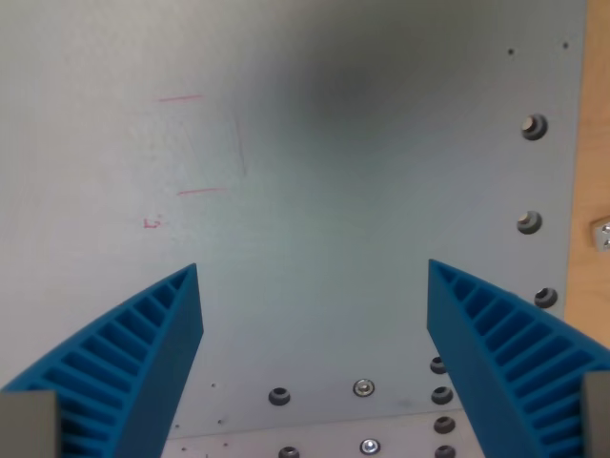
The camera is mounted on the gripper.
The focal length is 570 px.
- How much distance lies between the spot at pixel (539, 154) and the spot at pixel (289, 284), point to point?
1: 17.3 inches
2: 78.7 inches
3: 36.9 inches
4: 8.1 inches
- 4
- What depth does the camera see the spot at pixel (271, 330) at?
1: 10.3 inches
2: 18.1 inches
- 2
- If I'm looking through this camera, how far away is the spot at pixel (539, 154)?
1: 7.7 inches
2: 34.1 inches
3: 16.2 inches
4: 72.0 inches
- 3
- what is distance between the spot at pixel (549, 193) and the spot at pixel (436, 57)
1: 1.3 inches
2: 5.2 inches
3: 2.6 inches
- 2
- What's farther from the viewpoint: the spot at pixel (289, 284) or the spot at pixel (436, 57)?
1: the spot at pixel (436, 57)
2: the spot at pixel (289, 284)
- 2
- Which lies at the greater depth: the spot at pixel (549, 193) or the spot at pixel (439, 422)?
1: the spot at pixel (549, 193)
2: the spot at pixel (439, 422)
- 2
